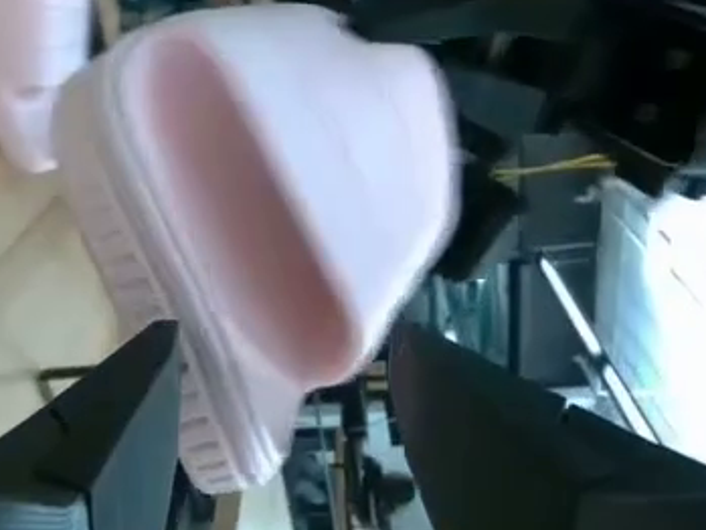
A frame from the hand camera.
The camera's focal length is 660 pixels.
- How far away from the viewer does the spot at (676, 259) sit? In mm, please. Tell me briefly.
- Looking through the camera, the spot at (676, 259) is about 4127 millimetres away.
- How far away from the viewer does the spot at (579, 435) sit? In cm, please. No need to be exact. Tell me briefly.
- The spot at (579, 435) has a depth from the camera of 7 centimetres.
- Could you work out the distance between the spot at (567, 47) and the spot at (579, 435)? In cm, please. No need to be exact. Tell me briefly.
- The straight-line distance between the spot at (567, 47) and the spot at (579, 435) is 19 centimetres.
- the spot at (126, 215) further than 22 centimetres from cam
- no
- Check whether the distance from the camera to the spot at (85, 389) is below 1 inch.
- no
